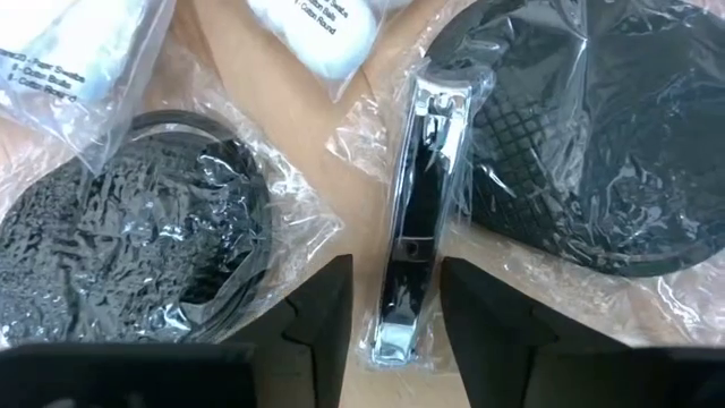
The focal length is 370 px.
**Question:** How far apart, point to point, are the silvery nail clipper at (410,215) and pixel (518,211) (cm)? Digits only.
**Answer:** 2.6

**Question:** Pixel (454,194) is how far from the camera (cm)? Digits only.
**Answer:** 8.9

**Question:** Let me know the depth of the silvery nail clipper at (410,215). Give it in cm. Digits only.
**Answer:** 8.8

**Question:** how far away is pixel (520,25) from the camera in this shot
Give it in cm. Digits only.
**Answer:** 9.0

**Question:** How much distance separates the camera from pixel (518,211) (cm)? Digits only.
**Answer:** 8.8

